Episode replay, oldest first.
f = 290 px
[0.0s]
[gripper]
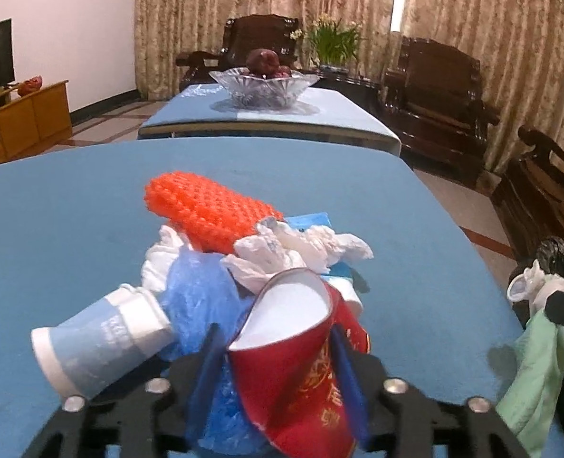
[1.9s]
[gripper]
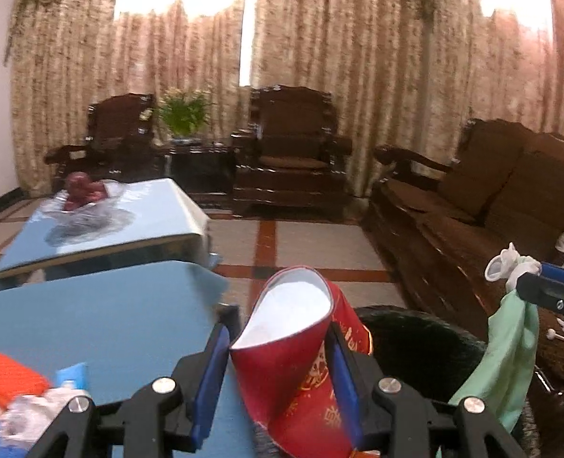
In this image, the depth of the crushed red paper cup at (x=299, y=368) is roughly ten centimetres.
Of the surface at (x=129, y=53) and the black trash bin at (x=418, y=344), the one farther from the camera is the surface at (x=129, y=53).
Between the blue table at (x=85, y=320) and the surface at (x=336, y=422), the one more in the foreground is the surface at (x=336, y=422).
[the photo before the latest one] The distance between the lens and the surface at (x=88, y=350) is eleven centimetres.
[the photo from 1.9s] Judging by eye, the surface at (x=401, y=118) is two hundred fifty-four centimetres from the camera.
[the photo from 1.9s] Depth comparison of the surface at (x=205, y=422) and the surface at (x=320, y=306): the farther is the surface at (x=320, y=306).
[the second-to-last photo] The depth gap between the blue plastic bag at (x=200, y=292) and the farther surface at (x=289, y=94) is fifty-one centimetres.
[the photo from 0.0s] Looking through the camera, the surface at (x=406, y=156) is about one hundred ninety centimetres away.
